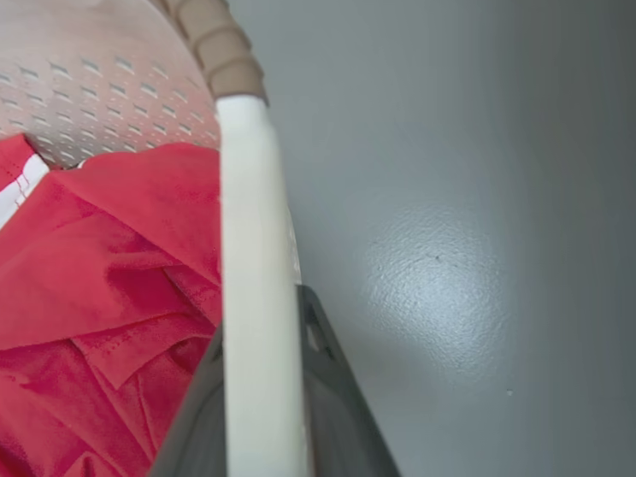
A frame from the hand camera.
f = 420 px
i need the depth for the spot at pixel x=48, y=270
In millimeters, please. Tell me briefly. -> The spot at pixel x=48, y=270 lies at roughly 139 mm from the camera.
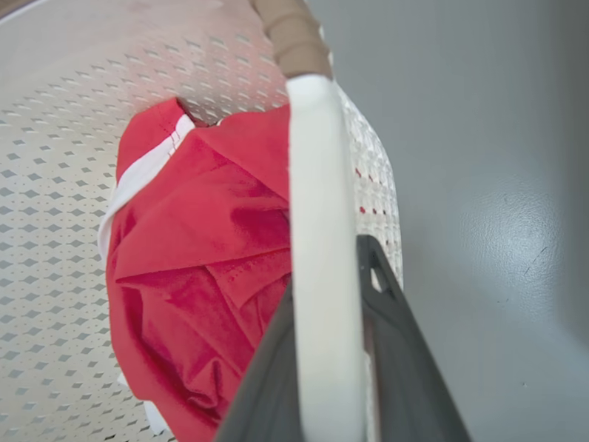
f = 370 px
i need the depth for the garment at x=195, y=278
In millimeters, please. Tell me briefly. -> The garment at x=195, y=278 lies at roughly 173 mm from the camera.
